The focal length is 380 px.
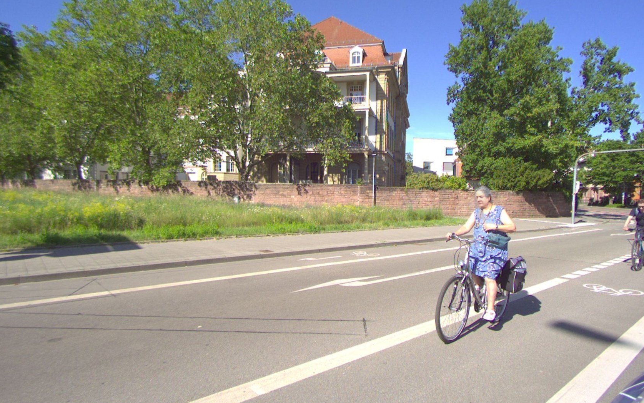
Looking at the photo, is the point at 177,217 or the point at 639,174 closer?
the point at 177,217

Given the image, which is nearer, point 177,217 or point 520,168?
point 177,217

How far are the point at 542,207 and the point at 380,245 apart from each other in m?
27.9

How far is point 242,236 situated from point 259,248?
2402 millimetres

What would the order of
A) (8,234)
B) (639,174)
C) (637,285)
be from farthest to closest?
(639,174), (8,234), (637,285)

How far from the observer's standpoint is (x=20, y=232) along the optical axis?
1043cm

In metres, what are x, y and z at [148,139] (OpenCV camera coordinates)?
(-15.63, -5.41, 34.66)

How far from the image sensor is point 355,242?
12.7 metres

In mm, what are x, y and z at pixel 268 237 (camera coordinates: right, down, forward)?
(-1827, 1177, 13028)

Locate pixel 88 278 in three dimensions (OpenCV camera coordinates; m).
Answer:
(-4.41, 1.39, 7.24)

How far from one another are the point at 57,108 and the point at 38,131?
334cm

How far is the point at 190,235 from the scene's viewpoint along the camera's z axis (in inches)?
470

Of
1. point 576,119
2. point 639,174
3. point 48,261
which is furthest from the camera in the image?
point 639,174

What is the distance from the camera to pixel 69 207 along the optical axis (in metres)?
13.1

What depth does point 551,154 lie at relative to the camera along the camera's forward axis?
1385 inches

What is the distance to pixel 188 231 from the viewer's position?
12.0m

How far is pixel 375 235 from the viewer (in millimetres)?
14697

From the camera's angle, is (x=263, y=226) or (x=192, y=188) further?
(x=192, y=188)

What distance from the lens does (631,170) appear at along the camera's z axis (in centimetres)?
7516

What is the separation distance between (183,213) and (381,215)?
34.2ft

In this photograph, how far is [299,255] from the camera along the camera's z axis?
1054 centimetres

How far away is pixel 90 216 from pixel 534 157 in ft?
112

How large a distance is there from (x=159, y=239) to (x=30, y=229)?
345 centimetres
